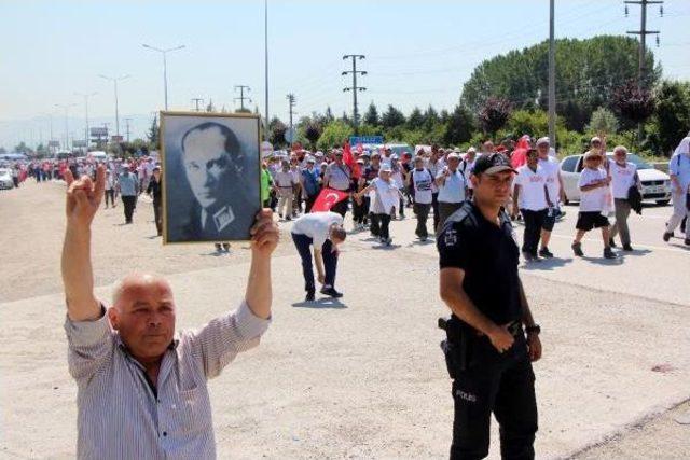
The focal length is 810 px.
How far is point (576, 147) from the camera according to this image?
42312 mm

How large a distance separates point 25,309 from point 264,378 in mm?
5005

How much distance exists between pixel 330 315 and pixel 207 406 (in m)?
6.59

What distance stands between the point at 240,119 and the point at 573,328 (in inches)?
243

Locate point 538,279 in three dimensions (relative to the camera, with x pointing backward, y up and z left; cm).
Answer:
(-1141, -70, -273)

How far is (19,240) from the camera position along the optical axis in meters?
21.5

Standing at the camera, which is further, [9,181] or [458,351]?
[9,181]

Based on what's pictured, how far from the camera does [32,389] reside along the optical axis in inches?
263

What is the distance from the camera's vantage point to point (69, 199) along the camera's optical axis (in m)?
2.60

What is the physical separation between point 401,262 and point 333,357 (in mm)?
6299

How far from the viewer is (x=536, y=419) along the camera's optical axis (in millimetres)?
4191

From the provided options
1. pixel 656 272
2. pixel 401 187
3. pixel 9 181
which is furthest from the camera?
pixel 9 181

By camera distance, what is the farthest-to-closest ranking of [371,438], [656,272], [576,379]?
[656,272] → [576,379] → [371,438]

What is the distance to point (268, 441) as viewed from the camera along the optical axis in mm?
5410

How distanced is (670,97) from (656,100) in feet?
1.87

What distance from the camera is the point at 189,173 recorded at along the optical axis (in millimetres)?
3096

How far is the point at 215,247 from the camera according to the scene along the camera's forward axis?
648 inches

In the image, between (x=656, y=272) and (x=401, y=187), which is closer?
(x=656, y=272)

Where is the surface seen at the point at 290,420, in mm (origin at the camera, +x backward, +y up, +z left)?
(-5793, -1365, 390)

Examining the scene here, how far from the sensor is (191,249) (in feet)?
54.5

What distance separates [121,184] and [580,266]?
15.8 metres

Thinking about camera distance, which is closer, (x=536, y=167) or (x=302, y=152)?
(x=536, y=167)

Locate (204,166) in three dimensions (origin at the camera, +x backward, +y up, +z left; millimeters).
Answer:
(-3115, 245, 541)
